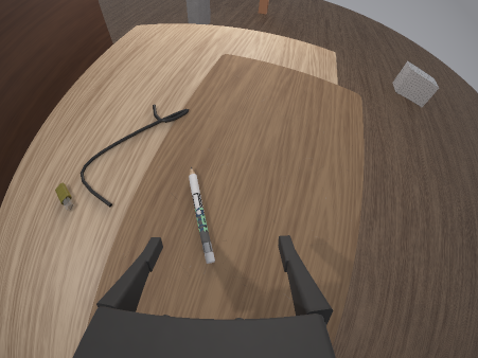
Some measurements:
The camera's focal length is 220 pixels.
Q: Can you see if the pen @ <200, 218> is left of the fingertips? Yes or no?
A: yes
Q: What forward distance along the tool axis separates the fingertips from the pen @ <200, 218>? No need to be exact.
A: about 0.05 m
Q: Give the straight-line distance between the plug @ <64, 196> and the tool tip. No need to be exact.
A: about 0.23 m
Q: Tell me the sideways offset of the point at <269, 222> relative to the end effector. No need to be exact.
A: 0.05 m to the right
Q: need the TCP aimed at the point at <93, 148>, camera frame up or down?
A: up
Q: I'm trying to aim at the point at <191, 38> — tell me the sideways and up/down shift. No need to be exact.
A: 0.09 m to the left, 0.27 m up
